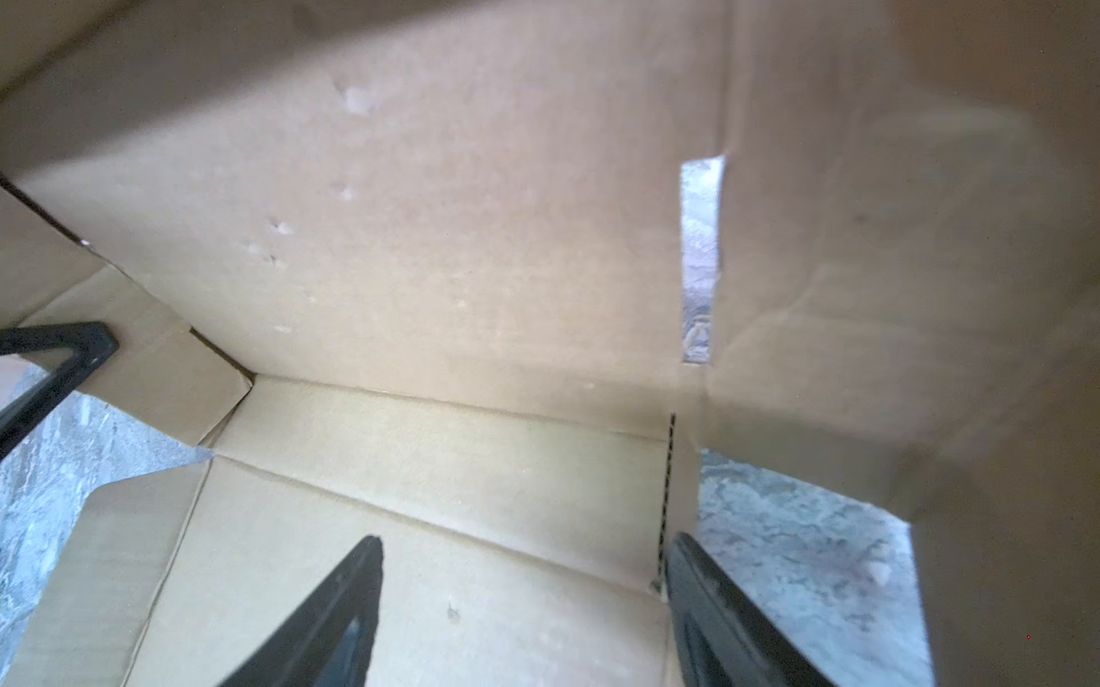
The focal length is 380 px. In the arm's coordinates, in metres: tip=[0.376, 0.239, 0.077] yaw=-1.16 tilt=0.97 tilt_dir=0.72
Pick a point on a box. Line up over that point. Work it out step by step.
Box: at (364, 196)
Where the gripper would land: (585, 544)
Error right in the picture ≈ -0.024 m
Error up in the picture ≈ 0.079 m
Picture right, in the arm's axes = (cos(yaw), sin(yaw)) = (cos(-1.16), sin(-1.16)) = (0.399, -0.917)
Picture up, in the arm's axes = (-sin(yaw), cos(yaw)) = (0.917, 0.399)
Move = error right × picture right + error up × picture up = -0.024 × (0.399, -0.917) + 0.079 × (0.917, 0.399) = (0.063, 0.054) m
Goal = tip + move = (0.376, 0.239) + (0.063, 0.054) = (0.439, 0.293) m
Length of the move = √(0.063² + 0.054²) = 0.083 m
Lined up to begin with (within 0.02 m)? 0.083 ≥ 0.02, so no
